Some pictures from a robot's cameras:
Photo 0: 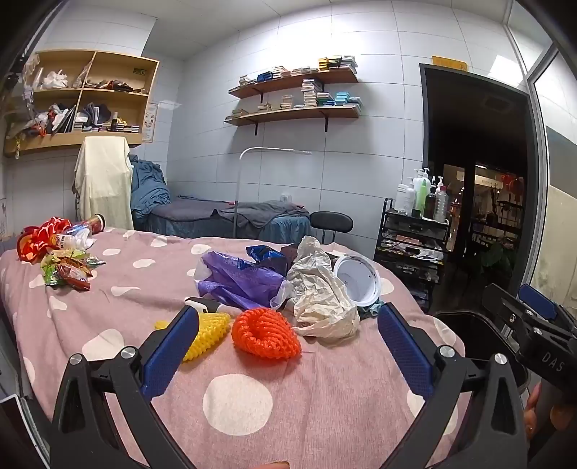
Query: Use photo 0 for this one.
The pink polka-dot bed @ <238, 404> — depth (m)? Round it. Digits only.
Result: 0.15
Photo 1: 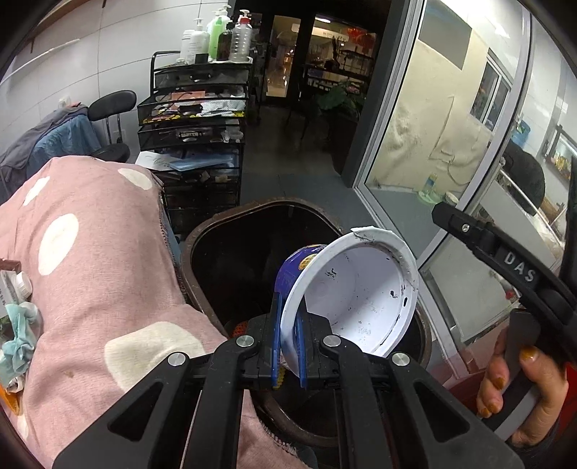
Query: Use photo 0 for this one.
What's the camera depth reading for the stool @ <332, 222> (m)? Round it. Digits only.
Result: 1.52
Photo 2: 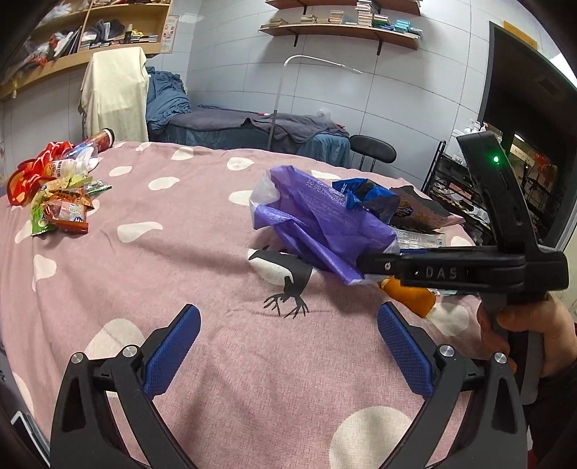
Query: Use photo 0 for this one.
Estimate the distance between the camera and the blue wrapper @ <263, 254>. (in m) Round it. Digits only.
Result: 0.35
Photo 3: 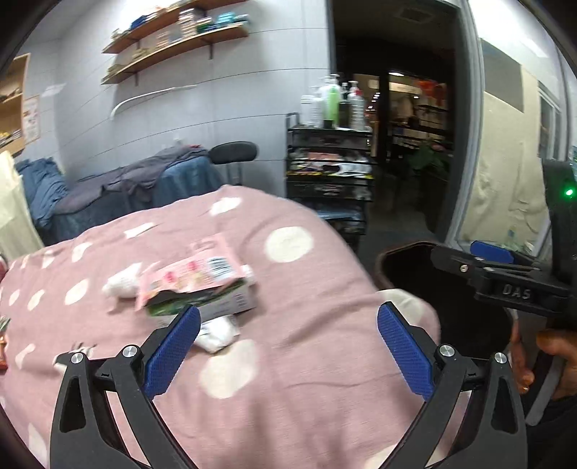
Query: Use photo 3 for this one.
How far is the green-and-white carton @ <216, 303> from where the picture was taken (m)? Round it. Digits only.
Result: 0.22
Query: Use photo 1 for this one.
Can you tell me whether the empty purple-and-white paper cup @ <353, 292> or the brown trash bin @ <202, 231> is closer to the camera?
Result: empty purple-and-white paper cup
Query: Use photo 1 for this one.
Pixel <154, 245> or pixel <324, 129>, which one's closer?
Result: pixel <154, 245>
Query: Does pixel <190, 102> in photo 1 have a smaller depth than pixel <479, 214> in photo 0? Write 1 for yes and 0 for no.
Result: 1
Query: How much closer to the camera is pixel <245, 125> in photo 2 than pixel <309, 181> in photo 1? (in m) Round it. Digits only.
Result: 0.70
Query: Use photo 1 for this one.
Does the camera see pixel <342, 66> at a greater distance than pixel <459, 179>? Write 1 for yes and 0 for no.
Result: 1
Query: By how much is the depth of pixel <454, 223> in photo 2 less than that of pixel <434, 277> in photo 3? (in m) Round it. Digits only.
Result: 0.16
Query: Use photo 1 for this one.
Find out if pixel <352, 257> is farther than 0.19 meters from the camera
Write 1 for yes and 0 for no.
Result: 0
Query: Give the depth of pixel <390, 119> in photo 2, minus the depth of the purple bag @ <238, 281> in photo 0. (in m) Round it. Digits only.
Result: 0.84
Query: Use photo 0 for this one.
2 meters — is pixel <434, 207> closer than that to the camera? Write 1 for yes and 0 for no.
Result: 1
